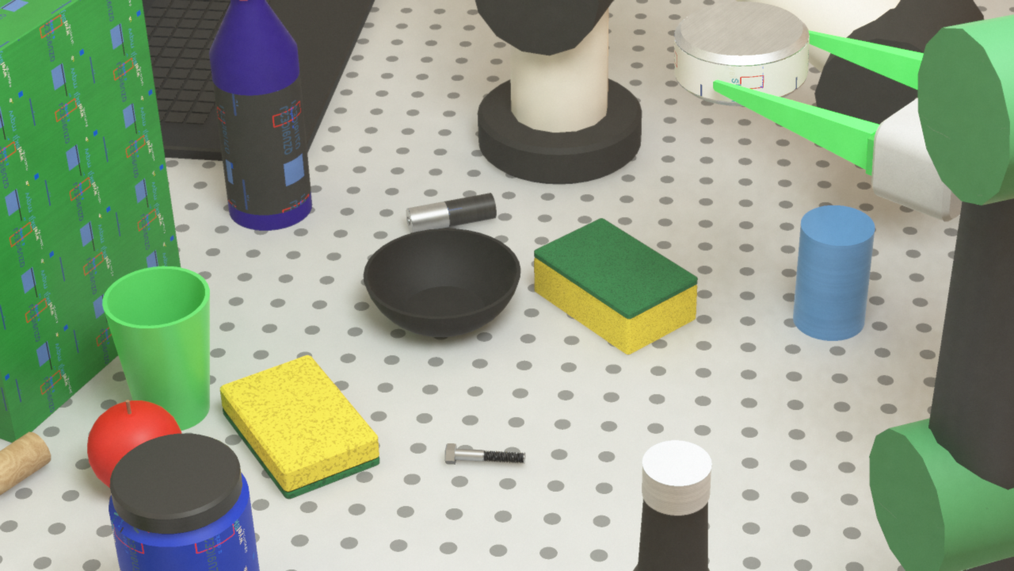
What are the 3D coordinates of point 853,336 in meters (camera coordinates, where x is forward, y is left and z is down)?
(1.394, -0.254, 0.038)

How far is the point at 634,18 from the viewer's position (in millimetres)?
1810

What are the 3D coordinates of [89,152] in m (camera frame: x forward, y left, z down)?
(1.300, 0.285, -0.091)

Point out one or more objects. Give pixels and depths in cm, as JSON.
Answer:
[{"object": "cup", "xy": [165, 350], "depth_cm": 127.0}, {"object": "cylinder", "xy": [832, 272], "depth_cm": 135.6}]

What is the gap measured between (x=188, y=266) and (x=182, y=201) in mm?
96

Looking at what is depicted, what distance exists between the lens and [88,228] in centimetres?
132.0

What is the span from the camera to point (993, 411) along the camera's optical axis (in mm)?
961

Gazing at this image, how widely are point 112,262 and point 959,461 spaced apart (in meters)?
0.644

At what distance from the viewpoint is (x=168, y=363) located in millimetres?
1279

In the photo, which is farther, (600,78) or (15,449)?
(600,78)

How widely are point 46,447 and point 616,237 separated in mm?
448

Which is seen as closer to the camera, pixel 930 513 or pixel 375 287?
pixel 930 513

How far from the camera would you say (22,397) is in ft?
4.277

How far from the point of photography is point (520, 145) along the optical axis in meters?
1.560

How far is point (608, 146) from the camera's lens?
156.1 centimetres

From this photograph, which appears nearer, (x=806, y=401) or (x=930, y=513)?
(x=930, y=513)

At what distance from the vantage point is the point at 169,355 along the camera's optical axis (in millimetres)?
1274

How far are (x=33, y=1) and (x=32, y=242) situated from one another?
0.523 ft
